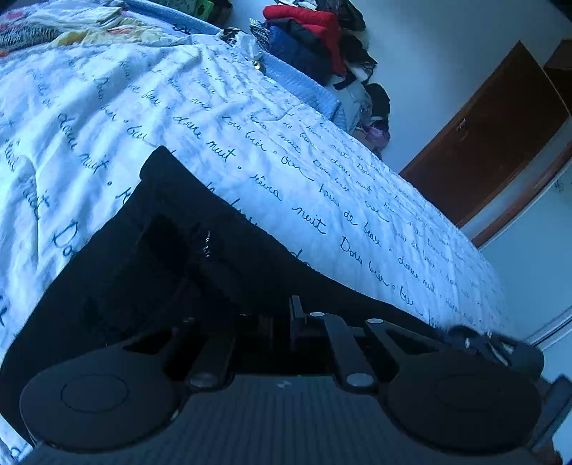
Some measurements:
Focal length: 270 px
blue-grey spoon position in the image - blue-grey spoon not found
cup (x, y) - not in the image
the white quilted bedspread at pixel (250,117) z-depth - 0.379 m
